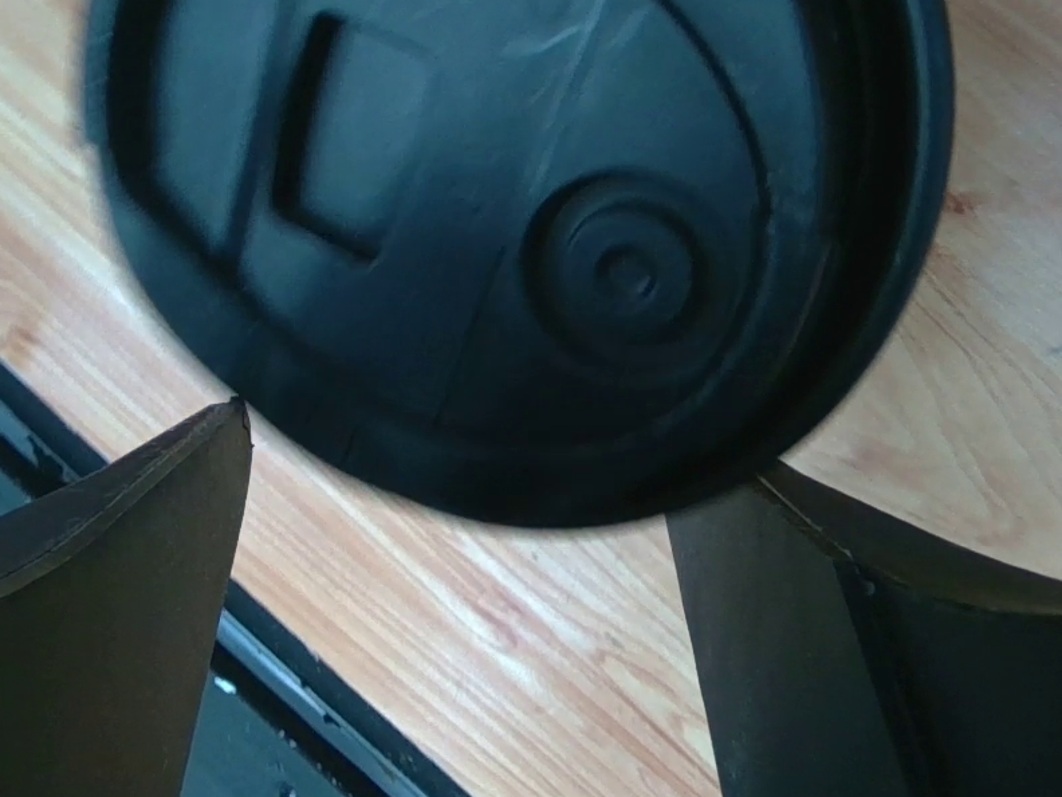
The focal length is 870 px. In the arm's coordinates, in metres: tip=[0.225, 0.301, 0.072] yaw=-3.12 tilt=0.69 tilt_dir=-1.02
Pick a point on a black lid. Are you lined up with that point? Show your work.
Black lid: at (512, 175)
Spot straight below the gripper: (544, 341)
Offset right in the picture: about 0.030 m (as if seen from straight overhead; perspective puts the point's pixel left of the landing spot)
Offset up in the picture: about 0.050 m
Picture right, in the arm's axes = (cos(yaw), sin(yaw)) = (cos(-3.12), sin(-3.12)) = (-1.000, -0.022)
Picture up, in the arm's axes = (-sin(yaw), cos(yaw)) = (0.022, -1.000)
Move = offset right * picture right + offset up * picture up = 0.030 * (-1.000, -0.022) + 0.050 * (0.022, -1.000) = (-0.029, -0.051) m
Goal = tip + move = (0.225, 0.301) + (-0.029, -0.051) = (0.196, 0.250) m
Length of the move = sqrt((-0.029)^2 + (-0.051)^2) = 0.059 m
Lined up (within 0.02 m)? 0.059 >= 0.02, so no
